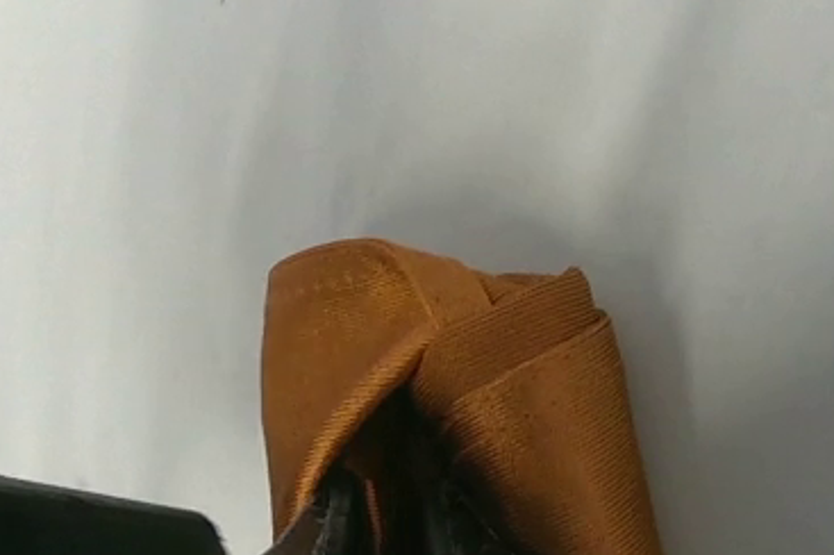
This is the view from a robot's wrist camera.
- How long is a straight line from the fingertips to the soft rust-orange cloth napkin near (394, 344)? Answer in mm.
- 32 mm.
